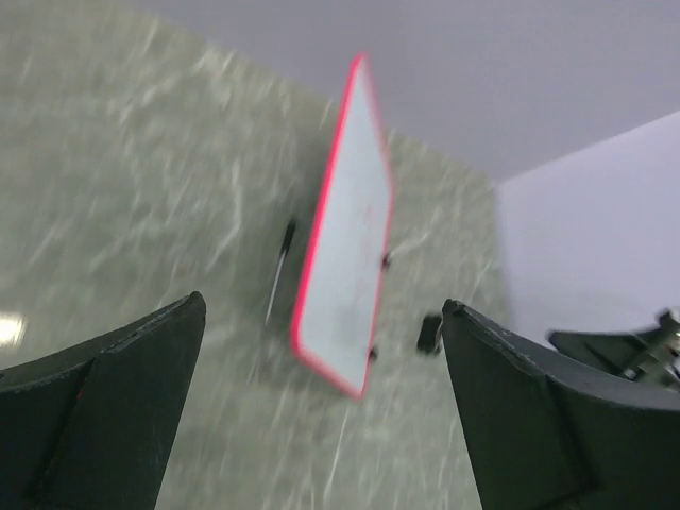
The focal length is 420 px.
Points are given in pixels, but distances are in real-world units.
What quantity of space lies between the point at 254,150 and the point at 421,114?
0.341m

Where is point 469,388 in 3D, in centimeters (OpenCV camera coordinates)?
(3.8, 3.8, 11.9)

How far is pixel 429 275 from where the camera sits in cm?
76.2

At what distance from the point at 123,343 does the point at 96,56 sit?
50.5cm

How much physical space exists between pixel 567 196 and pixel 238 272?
732mm

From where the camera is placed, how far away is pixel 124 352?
9.6cm

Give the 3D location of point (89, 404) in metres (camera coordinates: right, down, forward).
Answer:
(-0.050, 0.029, 0.083)

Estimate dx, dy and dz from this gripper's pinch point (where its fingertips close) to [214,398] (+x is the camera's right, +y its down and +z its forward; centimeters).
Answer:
(-13.3, 14.1, 31.5)

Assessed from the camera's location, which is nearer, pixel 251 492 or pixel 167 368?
pixel 167 368

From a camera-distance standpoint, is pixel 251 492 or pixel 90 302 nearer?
pixel 90 302

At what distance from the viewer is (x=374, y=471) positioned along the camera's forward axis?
580mm

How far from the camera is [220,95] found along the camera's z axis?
566 mm

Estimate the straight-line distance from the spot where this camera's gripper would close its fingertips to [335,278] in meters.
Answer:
0.272

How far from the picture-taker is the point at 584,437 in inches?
2.47

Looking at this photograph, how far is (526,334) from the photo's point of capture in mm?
913

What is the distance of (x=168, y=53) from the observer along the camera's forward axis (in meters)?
0.531

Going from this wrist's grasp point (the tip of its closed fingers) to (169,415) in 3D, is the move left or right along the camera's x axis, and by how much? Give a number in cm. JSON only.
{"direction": "left", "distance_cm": 4.3}

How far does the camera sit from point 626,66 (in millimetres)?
646

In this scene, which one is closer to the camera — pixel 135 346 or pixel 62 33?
pixel 135 346

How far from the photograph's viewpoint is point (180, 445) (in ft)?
1.413

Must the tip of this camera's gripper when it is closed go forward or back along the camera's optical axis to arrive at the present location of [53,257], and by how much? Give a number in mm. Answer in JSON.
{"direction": "forward", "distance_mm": 251}

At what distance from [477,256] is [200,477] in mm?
669

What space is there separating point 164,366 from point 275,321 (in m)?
0.426

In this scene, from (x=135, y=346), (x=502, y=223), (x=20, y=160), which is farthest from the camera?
(x=502, y=223)

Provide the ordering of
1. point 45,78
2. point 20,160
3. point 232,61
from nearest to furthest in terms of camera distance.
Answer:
point 20,160, point 45,78, point 232,61

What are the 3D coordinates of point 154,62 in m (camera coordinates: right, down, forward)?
(-0.231, -0.245, 0.517)

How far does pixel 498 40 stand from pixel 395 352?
488 mm
